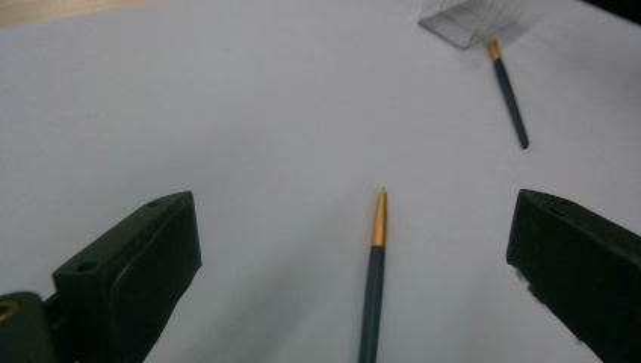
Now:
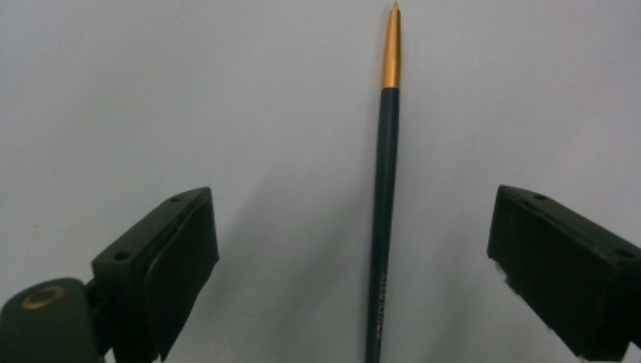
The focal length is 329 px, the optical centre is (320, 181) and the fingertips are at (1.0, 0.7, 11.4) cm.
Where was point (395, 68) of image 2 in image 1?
[382, 232]
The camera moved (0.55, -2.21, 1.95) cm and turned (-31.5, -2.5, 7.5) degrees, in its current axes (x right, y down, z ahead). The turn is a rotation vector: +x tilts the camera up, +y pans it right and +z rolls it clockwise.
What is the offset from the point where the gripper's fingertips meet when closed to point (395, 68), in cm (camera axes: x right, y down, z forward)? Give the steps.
In image 1: (382, 232)
Lens distortion: small
With the camera's turn undone = (382, 232) rotated by (31.5, 2.5, -7.5) degrees = (397, 33)
Parallax in y = 33 − 68 = -35 px
Pixels from centre = 33 − 181 = -148 px
Depth = (focal length × move down − pixels from centre × move ahead) / parallax = (329 × (-2.21) − (-148) × 1.95) / (-35) = (-727.09 − (-288.6)) / (-35) = -438.49 / (-35) = 12.5 cm
Right of the camera = (x − centre x) × depth / focal length = (395 − 320) × 12.5 / 329 = 2.8 cm
Down from the camera = (y − centre y) × depth / focal length = (68 − 181) × 12.5 / 329 = -4.3 cm
From the fingertips = (right, down, depth) − fingertips = (2.8, -4.3, 12.5) − (1.0, 0.7, 11.4) = (1.8, -5.0, 1.1) cm
Would the fingertips close on that exact spot? no
